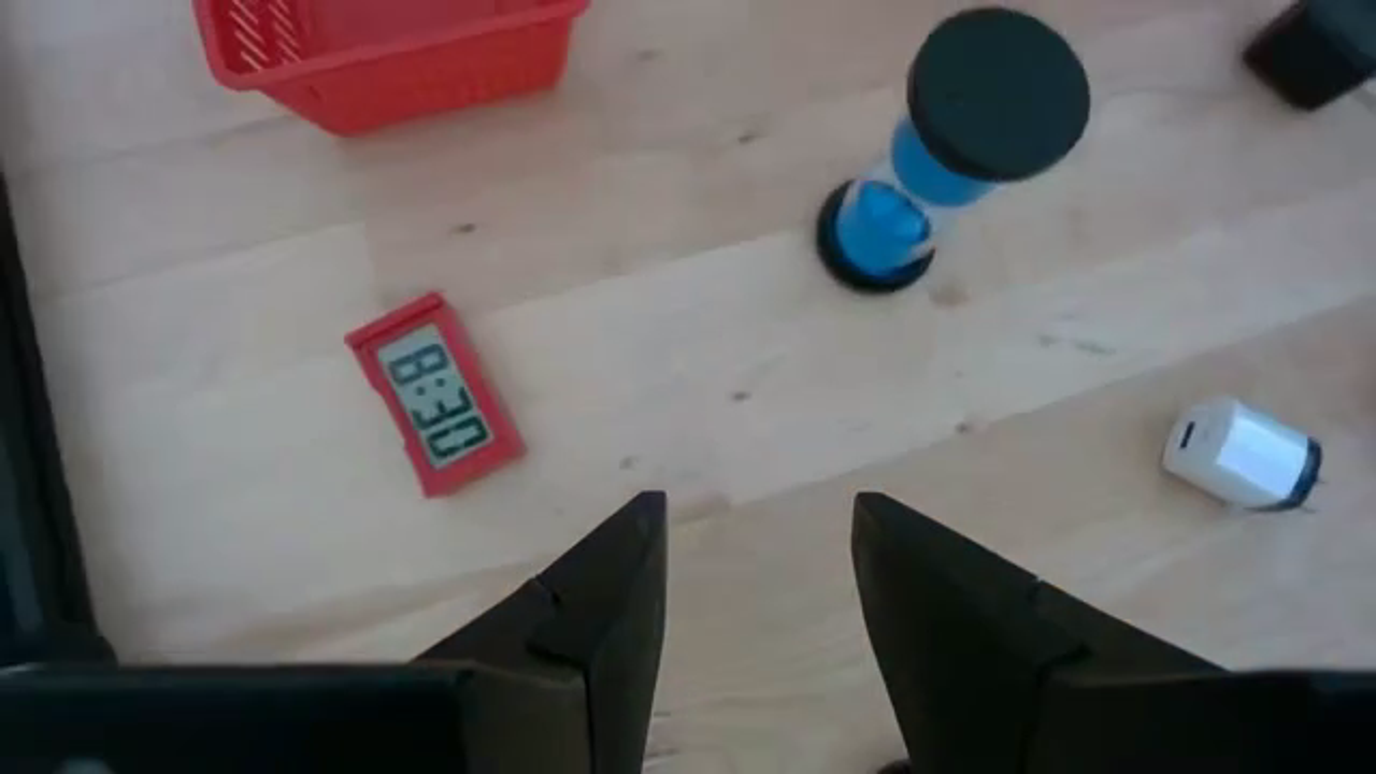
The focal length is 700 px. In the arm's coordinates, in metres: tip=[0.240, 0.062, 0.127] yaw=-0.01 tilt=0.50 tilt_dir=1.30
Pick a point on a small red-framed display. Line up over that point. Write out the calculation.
Small red-framed display: at (413, 347)
Where the gripper would land: (669, 502)
Offset right in the picture ≈ -0.091 m
Offset up in the picture ≈ 0.053 m
Picture right, in the arm's axes = (cos(yaw), sin(yaw)) = (cos(-0.01), sin(-0.01)) = (1.000, -0.010)
Picture up, in the arm's axes = (-sin(yaw), cos(yaw)) = (0.010, 1.000)
Move = offset right × picture right + offset up × picture up = -0.091 × (1.000, -0.010) + 0.053 × (0.010, 1.000) = (-0.090, 0.054) m
Target = tip + move = (0.240, 0.062) + (-0.090, 0.054) = (0.150, 0.116) m
Length of the move = √((-0.090)² + 0.054²) = 0.105 m
Lined up before moving (within 0.02 m)? 0.105 ≥ 0.02, so no
